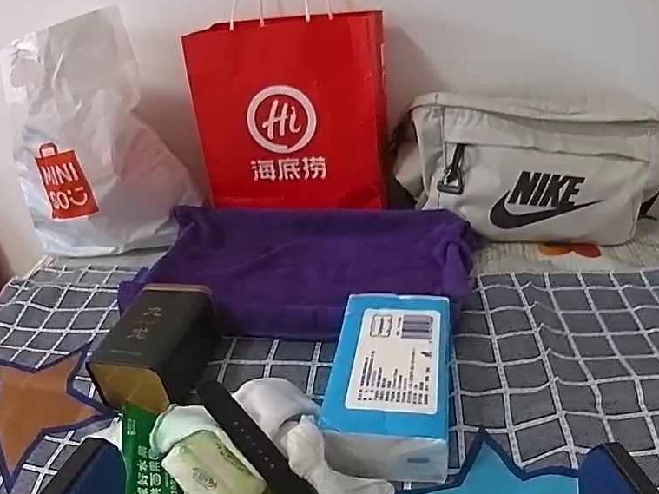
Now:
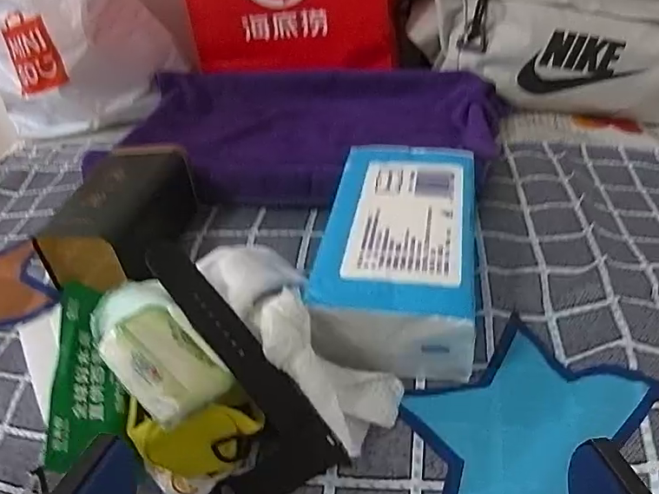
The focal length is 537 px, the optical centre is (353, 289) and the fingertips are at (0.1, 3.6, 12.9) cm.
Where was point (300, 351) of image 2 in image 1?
[317, 465]
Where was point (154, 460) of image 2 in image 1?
out of view
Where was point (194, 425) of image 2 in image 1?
out of view
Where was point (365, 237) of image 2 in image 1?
[363, 375]
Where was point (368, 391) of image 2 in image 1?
[368, 492]
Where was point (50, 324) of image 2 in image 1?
[108, 436]
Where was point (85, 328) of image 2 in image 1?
[144, 443]
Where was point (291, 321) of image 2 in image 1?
[309, 442]
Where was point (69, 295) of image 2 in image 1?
[127, 416]
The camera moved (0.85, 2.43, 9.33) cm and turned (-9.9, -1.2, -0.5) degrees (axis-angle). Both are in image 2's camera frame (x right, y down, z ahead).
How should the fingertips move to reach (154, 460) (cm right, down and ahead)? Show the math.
Same point in image 1: out of view, so can't triangulate
Depth by eye ≈ 25.2 cm
Right of the camera ≈ -10.2 cm
Down from the camera ≈ 8.7 cm
From the fingertips = (right, down, depth) - fingertips = (-10.2, 8.7, 25.2) - (0.1, 3.6, 12.9) = (-10.3, 5.1, 12.3) cm
Between the fingers? no
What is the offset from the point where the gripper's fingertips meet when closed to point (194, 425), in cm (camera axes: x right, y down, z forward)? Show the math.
Same point in image 1: out of view, so can't triangulate
Depth by eye ≈ 24.7 cm
Right of the camera ≈ -7.7 cm
Down from the camera ≈ 6.6 cm
From the fingertips = (right, down, depth) - fingertips = (-7.7, 6.6, 24.7) - (0.1, 3.6, 12.9) = (-7.8, 3.0, 11.8) cm
Between the fingers? no
